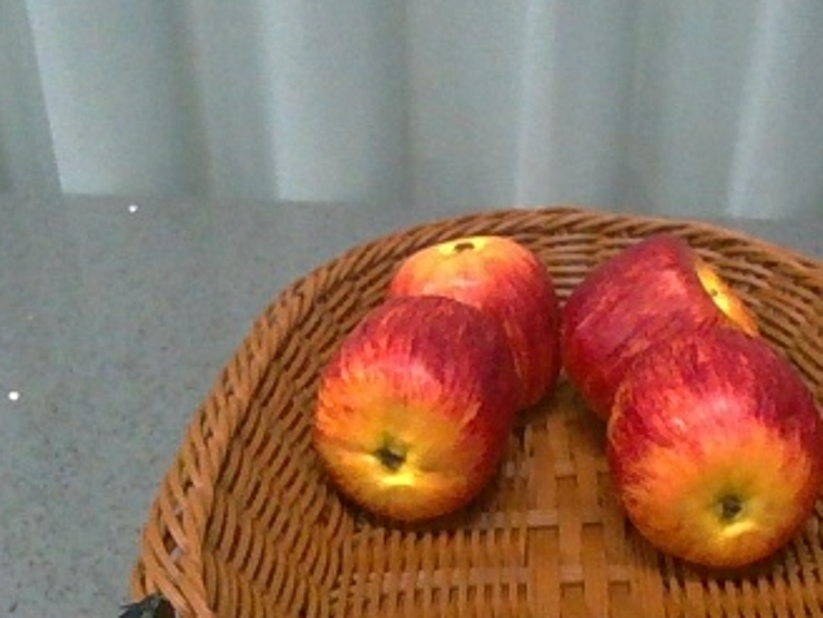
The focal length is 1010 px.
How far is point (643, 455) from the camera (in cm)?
29.4
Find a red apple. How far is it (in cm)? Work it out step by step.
Pixel: (498, 275)
Endpoints: (428, 246), (557, 354)
Size in pixels = sqrt((557 - 428)^2 + (354 - 246)^2) = 168 px
Actual size ≈ 6.2 cm
Depth = focal length * actual size / size in pixels = 1010 * 6.2 / 168 = 37.3 cm
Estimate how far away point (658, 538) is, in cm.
30.3
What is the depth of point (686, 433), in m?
0.286
